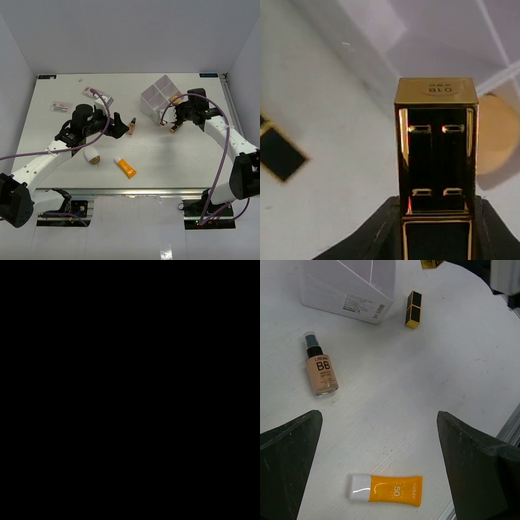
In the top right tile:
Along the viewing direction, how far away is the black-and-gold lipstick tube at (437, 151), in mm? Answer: 128 mm
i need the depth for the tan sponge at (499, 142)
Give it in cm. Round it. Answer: 26 cm
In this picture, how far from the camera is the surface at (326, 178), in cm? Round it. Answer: 31 cm
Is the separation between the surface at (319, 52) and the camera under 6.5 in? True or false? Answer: False
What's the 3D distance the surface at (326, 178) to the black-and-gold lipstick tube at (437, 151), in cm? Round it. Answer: 19 cm
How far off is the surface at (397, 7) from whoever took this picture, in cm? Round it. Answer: 26 cm
